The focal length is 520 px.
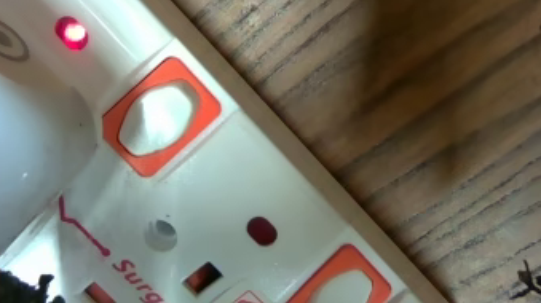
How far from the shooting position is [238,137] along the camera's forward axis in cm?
10.8

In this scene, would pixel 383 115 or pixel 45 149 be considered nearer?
pixel 45 149

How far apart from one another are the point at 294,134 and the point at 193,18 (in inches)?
1.43

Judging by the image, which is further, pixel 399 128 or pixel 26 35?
pixel 399 128

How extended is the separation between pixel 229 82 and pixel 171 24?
0.017 meters

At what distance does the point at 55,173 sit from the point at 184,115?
0.030 m

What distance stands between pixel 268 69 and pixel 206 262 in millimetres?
46

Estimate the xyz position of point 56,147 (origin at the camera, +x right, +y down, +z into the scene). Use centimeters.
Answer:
(-3.3, -0.1, 8.1)

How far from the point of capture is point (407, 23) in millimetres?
114

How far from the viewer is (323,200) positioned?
0.112 metres

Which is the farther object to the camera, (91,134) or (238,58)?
(238,58)

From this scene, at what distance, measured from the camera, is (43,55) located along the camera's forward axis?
3.45 inches

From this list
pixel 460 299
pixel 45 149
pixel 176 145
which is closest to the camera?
pixel 45 149

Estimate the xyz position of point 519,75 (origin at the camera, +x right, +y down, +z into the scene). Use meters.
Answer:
(0.057, -0.017, 0.115)

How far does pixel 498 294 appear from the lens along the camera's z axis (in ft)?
0.437

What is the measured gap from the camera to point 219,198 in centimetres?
10.9

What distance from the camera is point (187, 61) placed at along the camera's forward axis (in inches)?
4.16

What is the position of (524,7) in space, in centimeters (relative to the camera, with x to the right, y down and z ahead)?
(5.6, -3.2, 11.0)

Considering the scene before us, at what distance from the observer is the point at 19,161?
78mm

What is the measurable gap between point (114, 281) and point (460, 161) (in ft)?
0.276

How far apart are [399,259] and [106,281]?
0.067m

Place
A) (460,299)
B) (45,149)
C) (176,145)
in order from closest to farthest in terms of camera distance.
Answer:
1. (45,149)
2. (176,145)
3. (460,299)

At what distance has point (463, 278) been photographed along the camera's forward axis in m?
0.133
